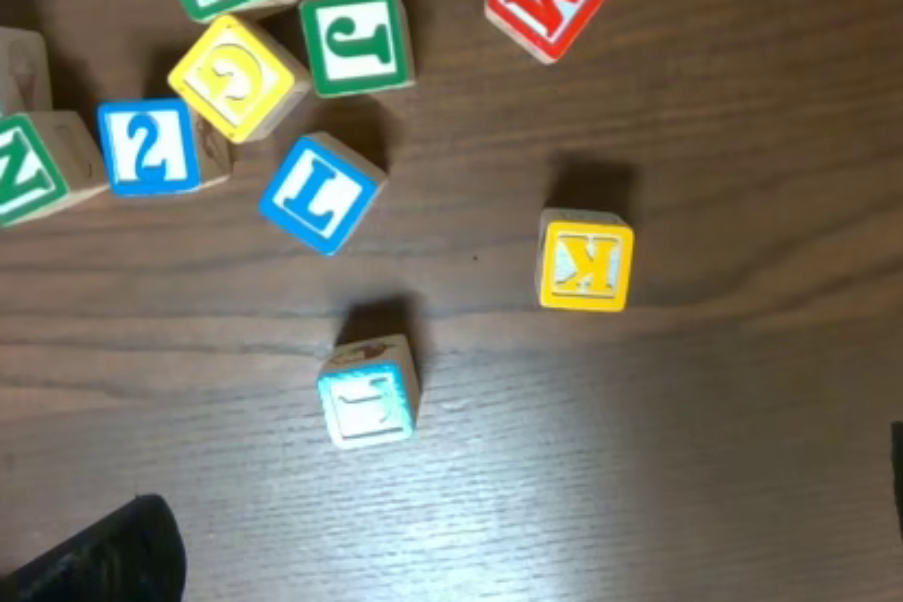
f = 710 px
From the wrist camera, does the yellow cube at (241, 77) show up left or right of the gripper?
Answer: left
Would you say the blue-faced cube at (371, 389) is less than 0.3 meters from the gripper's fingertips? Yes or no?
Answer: yes
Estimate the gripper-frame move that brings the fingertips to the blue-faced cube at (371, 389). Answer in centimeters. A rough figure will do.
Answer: 5 centimeters left, then 7 centimeters down, then 14 centimeters forward
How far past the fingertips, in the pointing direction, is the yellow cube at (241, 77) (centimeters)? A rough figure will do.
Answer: 16 centimeters
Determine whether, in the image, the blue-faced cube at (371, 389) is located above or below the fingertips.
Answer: above
